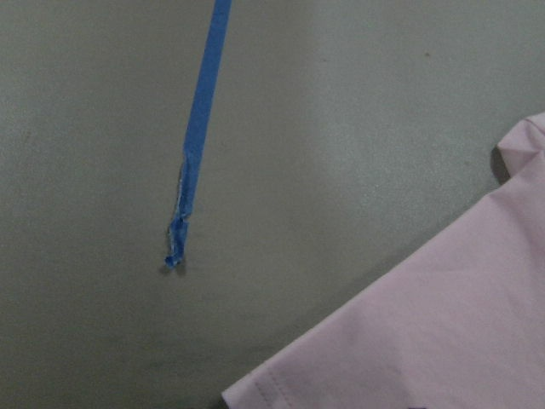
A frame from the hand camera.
sensor-to-point <112, 21> distance (inches)	8.9
true distance point <314, 233> to point <468, 175> (inches)	3.3
point <48, 369> distance from lens (inches)	6.0
camera range to point <314, 233> (inches)	7.1
farther target (point <193, 83>, point <243, 258>)	point <193, 83>
lens-to-point <468, 175> distance (inches)	7.8
